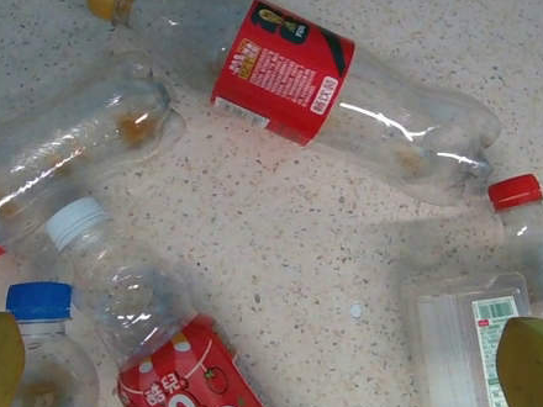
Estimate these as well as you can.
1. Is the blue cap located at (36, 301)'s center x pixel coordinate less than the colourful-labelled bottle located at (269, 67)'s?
Yes.
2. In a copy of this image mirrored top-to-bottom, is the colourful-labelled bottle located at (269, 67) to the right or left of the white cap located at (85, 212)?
Right.
